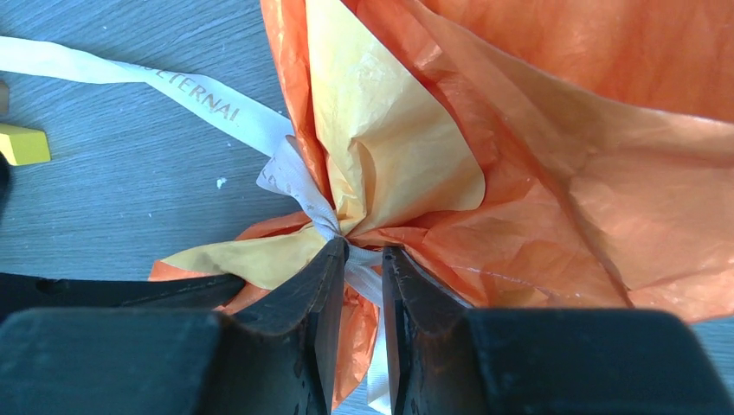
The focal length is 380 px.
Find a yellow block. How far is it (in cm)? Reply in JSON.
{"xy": [23, 143], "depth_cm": 29.9}
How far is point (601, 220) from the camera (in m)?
0.15
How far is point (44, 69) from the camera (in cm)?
28.6
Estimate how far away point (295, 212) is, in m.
0.23
